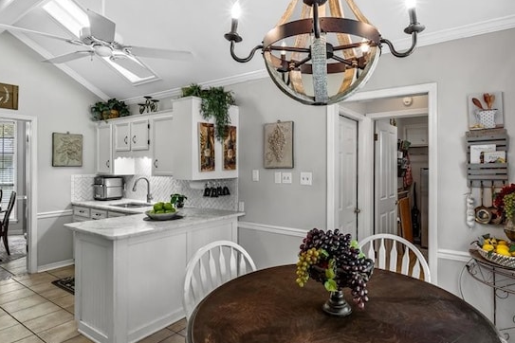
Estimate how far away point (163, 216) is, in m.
3.10
